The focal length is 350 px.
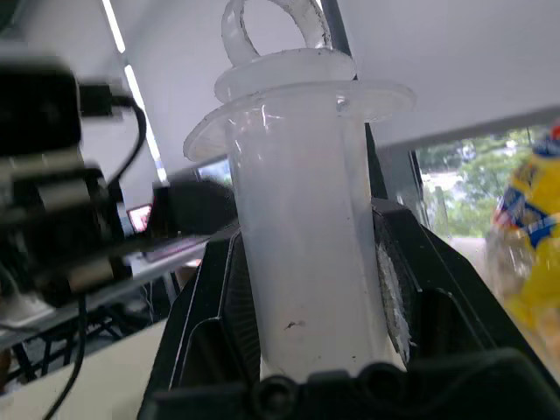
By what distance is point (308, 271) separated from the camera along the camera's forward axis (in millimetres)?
77

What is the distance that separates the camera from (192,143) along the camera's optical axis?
9.0 centimetres

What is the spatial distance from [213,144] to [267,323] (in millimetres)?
47

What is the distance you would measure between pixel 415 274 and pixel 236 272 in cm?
3.6

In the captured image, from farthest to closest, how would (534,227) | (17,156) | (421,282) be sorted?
(534,227) → (17,156) → (421,282)

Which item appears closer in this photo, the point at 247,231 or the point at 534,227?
the point at 247,231

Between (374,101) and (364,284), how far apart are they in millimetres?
42

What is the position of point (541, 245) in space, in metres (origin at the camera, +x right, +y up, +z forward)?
(0.195, -0.027, 0.251)

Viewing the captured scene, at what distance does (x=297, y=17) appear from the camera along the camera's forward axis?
8.4 centimetres

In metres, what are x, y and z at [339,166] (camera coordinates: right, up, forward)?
(0.014, 0.009, 0.076)

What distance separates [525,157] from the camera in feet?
0.93

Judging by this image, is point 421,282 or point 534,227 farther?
point 534,227

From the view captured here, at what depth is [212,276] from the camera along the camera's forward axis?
7.1cm

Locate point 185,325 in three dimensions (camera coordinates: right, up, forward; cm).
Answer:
(-1.6, -2.1, 6.1)

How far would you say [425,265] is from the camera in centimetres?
6.3

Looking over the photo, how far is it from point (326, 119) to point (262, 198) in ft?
0.07

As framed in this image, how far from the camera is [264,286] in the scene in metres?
0.08

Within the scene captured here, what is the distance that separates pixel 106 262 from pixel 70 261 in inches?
0.63

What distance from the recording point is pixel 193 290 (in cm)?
6.9

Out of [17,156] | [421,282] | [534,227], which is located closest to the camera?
[421,282]

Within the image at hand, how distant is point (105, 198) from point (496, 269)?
0.978ft

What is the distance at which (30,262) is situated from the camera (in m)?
0.15

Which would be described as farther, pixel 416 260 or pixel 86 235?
pixel 86 235
